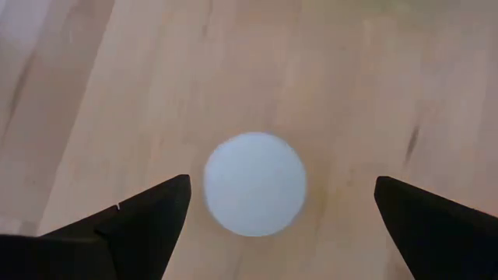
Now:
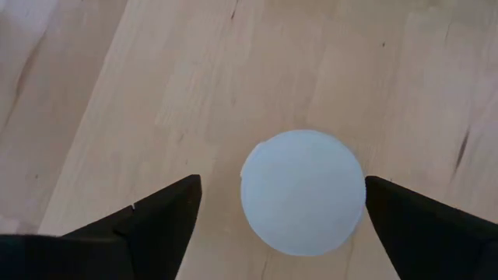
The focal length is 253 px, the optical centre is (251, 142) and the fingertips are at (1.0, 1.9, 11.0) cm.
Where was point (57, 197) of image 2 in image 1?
[54, 199]
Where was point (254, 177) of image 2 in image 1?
[212, 175]
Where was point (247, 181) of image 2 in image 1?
[209, 179]
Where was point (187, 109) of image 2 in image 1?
[167, 115]
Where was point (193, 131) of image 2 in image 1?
[172, 135]
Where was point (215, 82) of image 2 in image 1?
[191, 88]
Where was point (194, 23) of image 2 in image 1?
[172, 33]
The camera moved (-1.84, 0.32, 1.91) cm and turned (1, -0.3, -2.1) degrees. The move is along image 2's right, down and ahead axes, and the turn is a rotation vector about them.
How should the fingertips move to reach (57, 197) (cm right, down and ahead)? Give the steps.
Same point in image 1: (54, 199)
Lens distortion: small
Corrected for the turn = (54, 199) rotated by (-1, 0.3, 2.1) degrees = (53, 196)
Shift in x = 53 - 57 = -4 px, too small to triangulate
Depth ~ 15.6 cm
Right of the camera ~ -12.1 cm
Down from the camera ~ 3.5 cm
From the fingertips = (right, down, depth) - fingertips = (-12.1, 3.5, 15.6) - (1.0, 1.9, 11.0) = (-13.1, 1.6, 4.6) cm
Between the fingers? no
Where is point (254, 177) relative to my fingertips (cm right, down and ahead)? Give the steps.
Same point in image 1: (212, 175)
Lens distortion: small
Corrected for the turn = (212, 175) rotated by (-1, 0.3, 2.1) degrees = (212, 178)
Shift in x = 212 - 254 = -42 px
Pixels from centre = 212 - 251 = -39 px
Depth = (focal length * move right - pixels from centre * move ahead) / shift = (253 * (-1.84) - (-39) * 1.91) / (-42) = (-465.52 - (-74.49)) / (-42) = -391.03 / (-42) = 9.3 cm
Right of the camera = (x - centre x) * depth / focal length = (254 - 251) * 9.3 / 253 = 0.1 cm
Down from the camera = (y - centre y) * depth / focal length = (177 - 142) * 9.3 / 253 = 1.3 cm
From the fingertips = (right, down, depth) - fingertips = (0.1, 1.3, 9.3) - (1.0, 1.9, 11.0) = (-0.9, -0.6, -1.7) cm
Between the fingers? maybe
